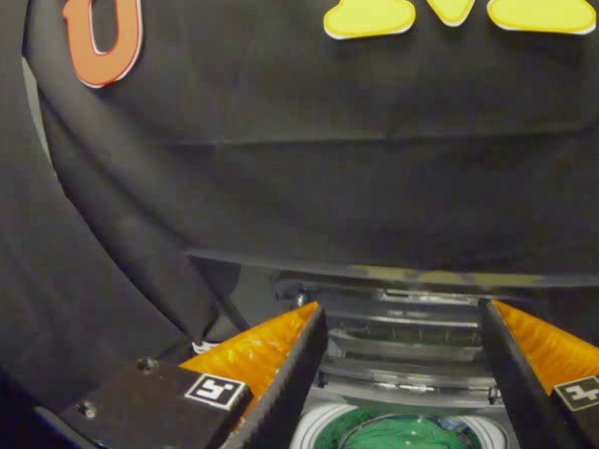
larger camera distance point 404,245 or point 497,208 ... point 404,245
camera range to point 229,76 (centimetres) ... 44.3
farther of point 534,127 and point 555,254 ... point 555,254
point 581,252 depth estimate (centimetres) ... 47.5
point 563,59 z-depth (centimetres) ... 26.1
